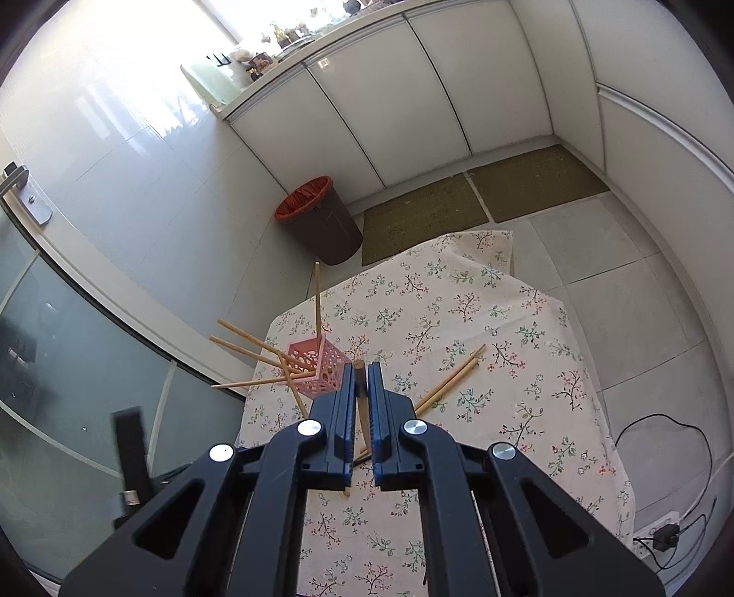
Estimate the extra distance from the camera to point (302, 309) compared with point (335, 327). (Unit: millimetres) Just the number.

90

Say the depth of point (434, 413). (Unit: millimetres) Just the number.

363

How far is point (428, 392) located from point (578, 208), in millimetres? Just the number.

817

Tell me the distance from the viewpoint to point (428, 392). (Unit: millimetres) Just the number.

385

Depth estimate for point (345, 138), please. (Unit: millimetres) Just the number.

978

